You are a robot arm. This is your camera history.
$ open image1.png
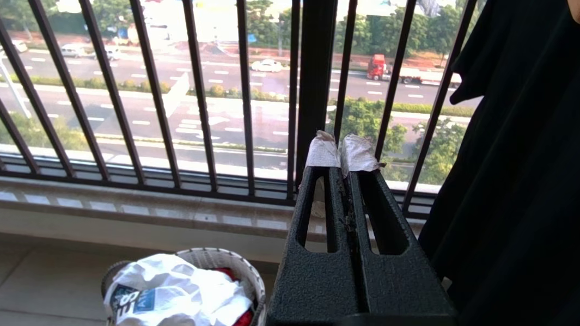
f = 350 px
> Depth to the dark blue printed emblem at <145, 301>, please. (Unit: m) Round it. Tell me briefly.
Maybe 0.83 meters.
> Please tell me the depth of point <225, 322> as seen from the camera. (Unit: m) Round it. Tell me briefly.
About 0.84 meters.
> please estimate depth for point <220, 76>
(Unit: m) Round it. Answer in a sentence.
It's roughly 0.97 meters from the lens.
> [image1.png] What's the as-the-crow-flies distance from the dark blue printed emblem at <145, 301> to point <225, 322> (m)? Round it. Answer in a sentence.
That's roughly 0.19 meters.
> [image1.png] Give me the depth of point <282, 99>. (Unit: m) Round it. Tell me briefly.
About 1.01 meters.
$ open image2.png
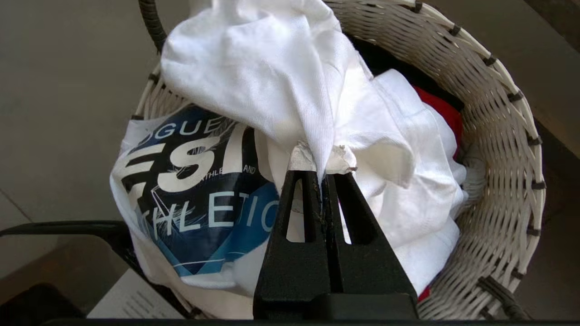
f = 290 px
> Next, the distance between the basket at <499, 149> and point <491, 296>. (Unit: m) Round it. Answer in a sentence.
The distance is about 0.13 meters.
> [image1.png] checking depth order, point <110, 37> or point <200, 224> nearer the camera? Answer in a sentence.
Pretty sure it's point <110, 37>.
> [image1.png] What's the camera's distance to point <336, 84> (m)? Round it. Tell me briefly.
Roughly 0.95 meters.
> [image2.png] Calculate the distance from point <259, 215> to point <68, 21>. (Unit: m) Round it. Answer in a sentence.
That's roughly 0.73 meters.
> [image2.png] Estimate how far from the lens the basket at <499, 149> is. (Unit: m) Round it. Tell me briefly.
Around 0.28 meters.
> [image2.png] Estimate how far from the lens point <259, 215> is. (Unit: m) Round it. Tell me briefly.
Estimated at 0.16 meters.
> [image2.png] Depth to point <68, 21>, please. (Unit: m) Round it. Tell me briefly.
Depth: 0.62 meters.
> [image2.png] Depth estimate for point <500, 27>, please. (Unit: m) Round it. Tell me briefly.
About 0.41 meters from the camera.
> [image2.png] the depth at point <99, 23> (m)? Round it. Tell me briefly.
About 0.61 meters from the camera.
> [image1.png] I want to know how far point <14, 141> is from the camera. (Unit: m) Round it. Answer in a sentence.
It's about 1.18 meters away.
